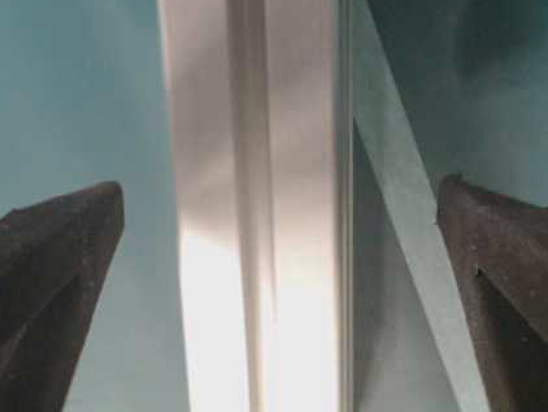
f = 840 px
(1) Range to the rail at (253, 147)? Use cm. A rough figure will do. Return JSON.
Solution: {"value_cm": 15}
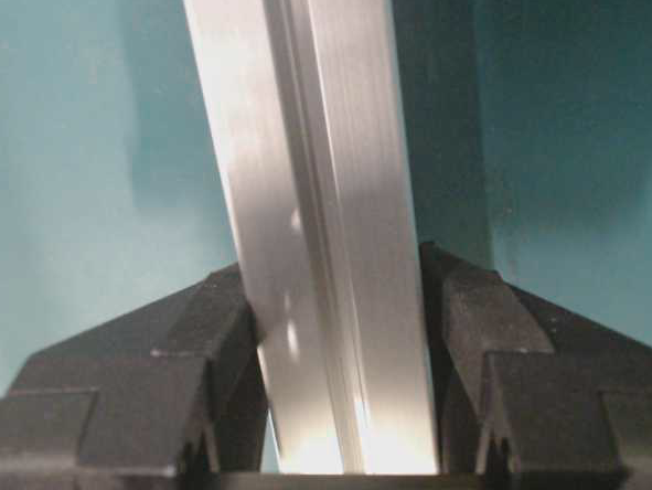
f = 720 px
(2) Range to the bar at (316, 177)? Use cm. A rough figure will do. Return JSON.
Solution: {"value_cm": 12}
